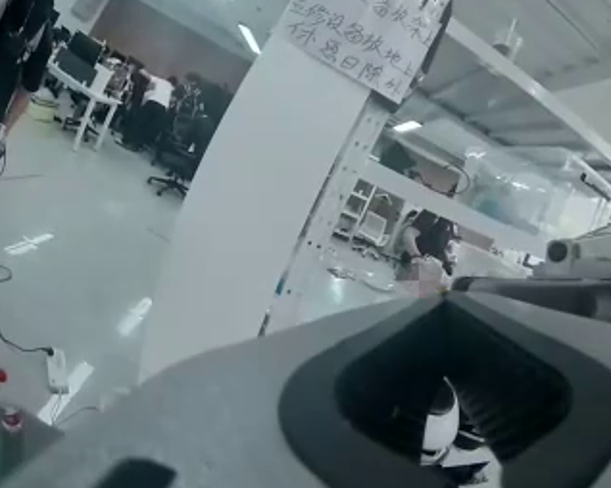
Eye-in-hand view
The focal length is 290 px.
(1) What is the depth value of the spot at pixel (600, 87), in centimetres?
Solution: 103.5cm
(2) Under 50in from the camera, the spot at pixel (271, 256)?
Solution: Yes
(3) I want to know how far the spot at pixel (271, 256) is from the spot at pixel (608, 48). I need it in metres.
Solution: 2.220m
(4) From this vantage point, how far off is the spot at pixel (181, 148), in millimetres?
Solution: 4620mm
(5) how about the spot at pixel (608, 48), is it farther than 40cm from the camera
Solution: Yes
